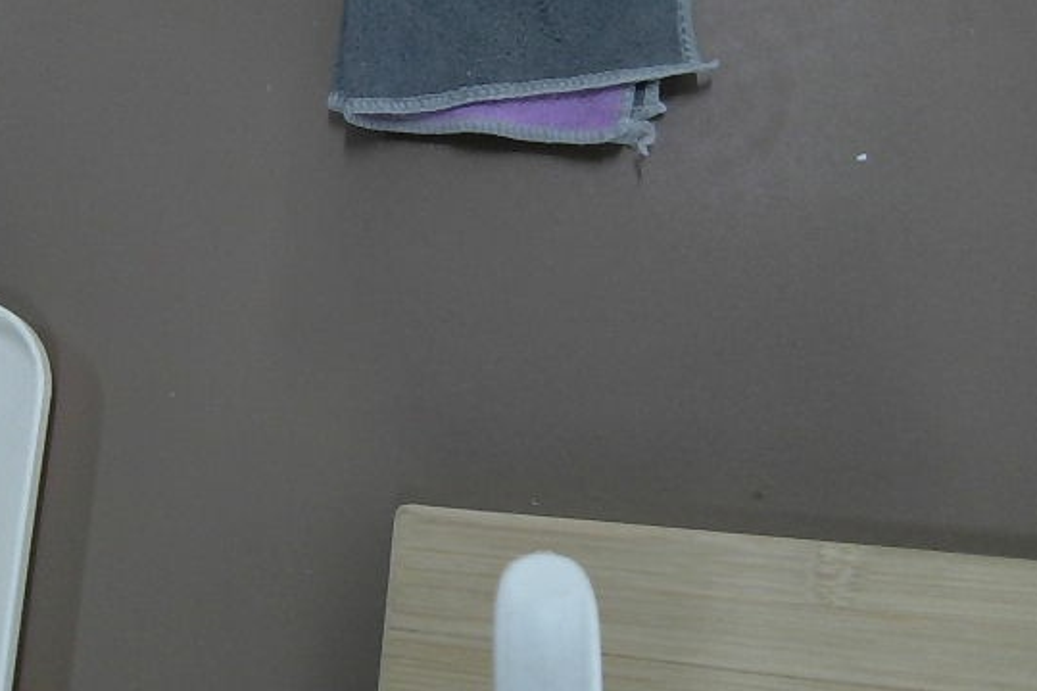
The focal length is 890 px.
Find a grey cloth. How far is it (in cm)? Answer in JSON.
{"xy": [459, 10], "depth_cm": 33.1}
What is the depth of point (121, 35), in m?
0.36
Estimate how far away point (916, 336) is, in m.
0.30
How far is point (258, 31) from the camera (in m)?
0.35
